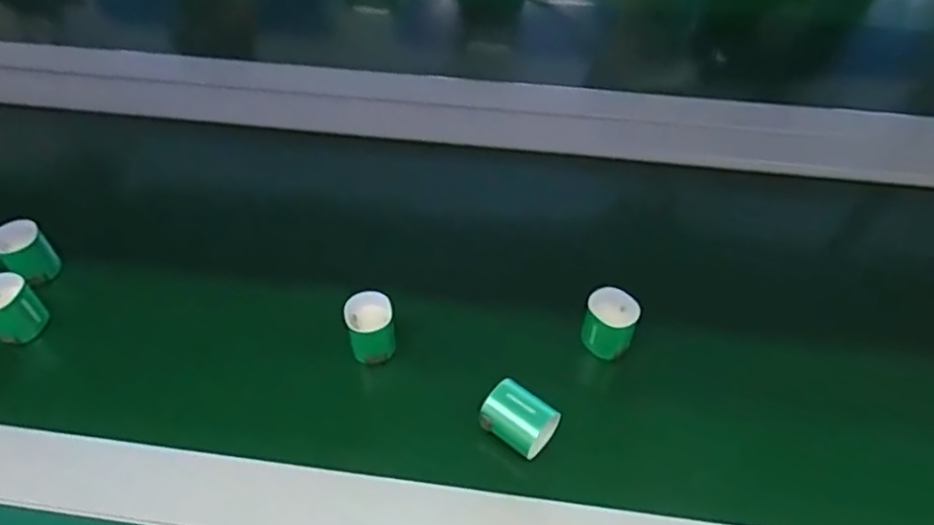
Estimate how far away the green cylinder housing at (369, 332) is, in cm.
41.0
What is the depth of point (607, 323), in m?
0.397
